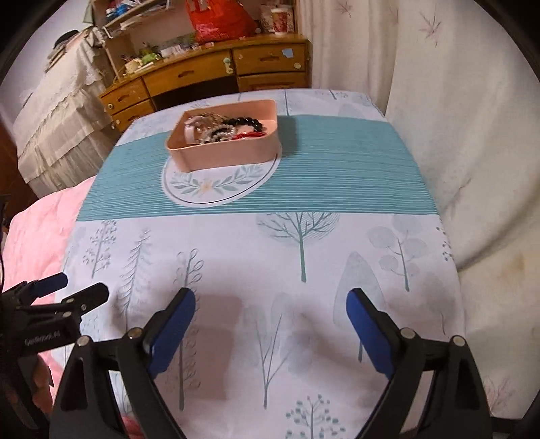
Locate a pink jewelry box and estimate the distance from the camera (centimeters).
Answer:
(230, 152), 27.4 centimeters

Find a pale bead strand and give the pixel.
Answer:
(219, 133)

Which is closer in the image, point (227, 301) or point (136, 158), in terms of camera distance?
point (227, 301)

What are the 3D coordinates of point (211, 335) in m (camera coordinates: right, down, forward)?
(-0.061, 0.106, 0.188)

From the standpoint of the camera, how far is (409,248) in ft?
0.692

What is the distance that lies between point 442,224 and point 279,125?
32.0 cm

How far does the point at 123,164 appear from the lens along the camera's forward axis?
1.145 ft

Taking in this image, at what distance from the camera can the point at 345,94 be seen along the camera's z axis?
402 mm

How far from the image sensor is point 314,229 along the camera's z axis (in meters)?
0.236

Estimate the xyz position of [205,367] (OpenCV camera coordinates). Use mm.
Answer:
(-67, 138, 171)

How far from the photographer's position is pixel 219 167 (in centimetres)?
29.9

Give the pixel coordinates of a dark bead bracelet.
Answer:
(250,122)

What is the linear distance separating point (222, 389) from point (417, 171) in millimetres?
403

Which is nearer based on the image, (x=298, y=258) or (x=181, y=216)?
(x=298, y=258)

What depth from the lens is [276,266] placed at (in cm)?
21.8

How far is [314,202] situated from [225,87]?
963mm

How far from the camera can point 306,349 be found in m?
0.175

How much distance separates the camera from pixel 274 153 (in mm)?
294

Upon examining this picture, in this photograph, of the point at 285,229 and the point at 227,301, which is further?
the point at 285,229

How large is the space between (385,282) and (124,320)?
317mm
